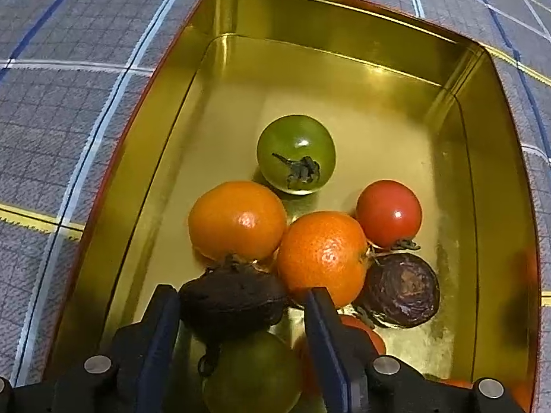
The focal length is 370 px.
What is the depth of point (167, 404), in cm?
13.3
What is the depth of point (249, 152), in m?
0.188
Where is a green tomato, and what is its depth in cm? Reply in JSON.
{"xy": [295, 148], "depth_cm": 15.2}
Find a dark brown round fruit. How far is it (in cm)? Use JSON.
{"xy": [401, 286], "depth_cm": 13.6}
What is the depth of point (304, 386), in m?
0.126
